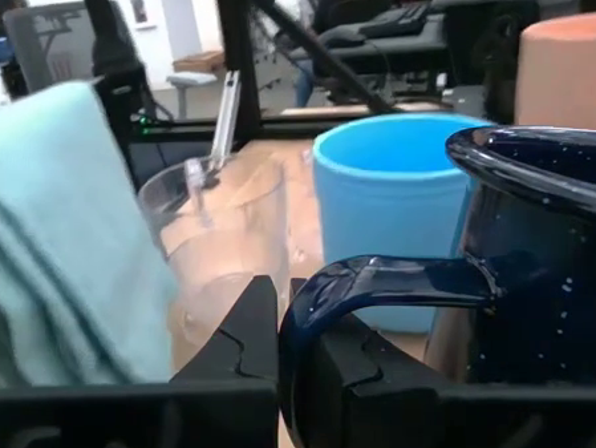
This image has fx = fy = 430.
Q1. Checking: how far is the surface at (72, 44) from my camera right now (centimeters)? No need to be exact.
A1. Roughly 164 centimeters from the viewpoint.

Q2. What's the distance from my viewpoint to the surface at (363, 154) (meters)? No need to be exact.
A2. Roughly 0.25 meters from the viewpoint.

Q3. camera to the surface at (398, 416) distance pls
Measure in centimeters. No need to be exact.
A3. Somewhere near 5 centimeters.

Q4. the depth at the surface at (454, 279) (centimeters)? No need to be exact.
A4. Its depth is about 9 centimeters.

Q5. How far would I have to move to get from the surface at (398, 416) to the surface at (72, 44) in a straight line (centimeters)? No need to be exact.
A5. approx 199 centimeters

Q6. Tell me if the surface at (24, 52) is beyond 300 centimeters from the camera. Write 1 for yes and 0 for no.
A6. 0

